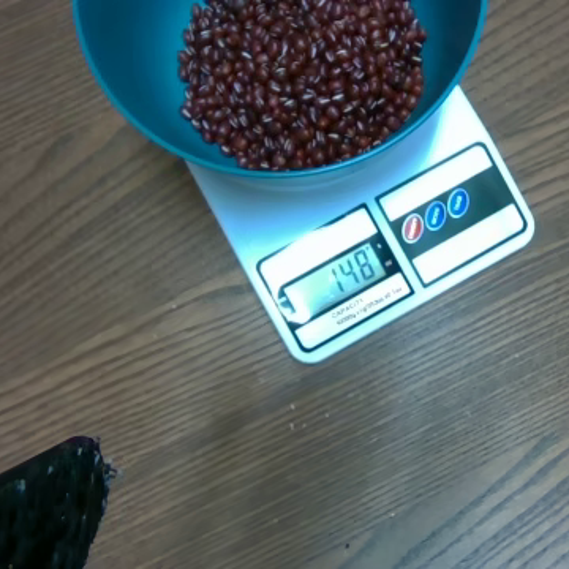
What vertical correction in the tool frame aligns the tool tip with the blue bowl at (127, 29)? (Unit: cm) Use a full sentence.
For the arm to point straight at the blue bowl at (127, 29), its up/down shift in the end effector's frame is 7.5 cm up.
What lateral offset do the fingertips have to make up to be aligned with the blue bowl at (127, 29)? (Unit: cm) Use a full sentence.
The side offset from the fingertips to the blue bowl at (127, 29) works out to 10.2 cm to the left.
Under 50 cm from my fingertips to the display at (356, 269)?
Yep.
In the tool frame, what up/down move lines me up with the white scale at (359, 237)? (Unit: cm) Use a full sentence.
The TCP, moving up or down in the gripper frame to center on the white scale at (359, 237), needs to go 2.6 cm down.
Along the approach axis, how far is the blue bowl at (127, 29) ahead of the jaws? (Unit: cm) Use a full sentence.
For the fingertips to be even with the blue bowl at (127, 29), the arm must advance 18.5 cm.
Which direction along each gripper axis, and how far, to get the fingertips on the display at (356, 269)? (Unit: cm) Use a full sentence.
The fingertips will meet the display at (356, 269) after a gripper-frame move of 0.1 cm to the right, 4.2 cm down and 18.2 cm forward.
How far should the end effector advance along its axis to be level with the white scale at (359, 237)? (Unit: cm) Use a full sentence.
To be level with the white scale at (359, 237), the gripper must still advance 18.9 cm.
